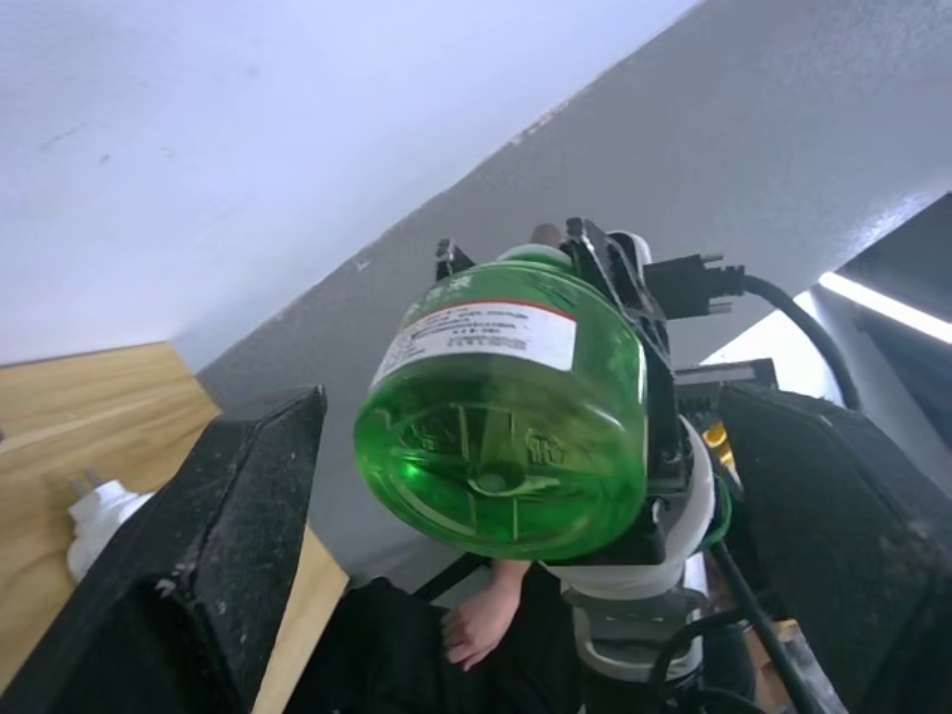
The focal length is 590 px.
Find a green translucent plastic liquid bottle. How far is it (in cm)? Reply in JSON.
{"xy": [478, 383], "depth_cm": 8.8}
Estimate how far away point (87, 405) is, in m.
0.429
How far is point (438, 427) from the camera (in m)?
0.094
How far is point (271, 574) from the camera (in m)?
0.076
